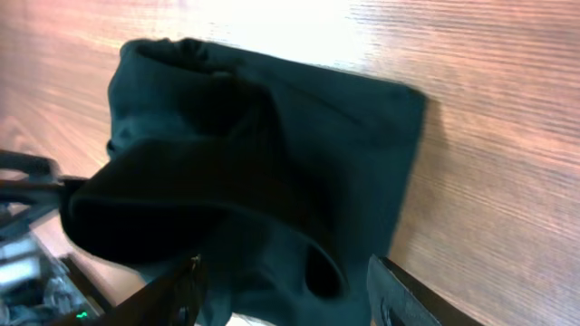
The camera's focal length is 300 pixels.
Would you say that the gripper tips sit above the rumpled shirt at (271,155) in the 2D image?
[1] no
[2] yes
[1] no
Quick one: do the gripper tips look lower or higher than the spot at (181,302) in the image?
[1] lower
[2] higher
[2] higher
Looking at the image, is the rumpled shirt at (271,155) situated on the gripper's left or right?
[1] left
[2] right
[1] left
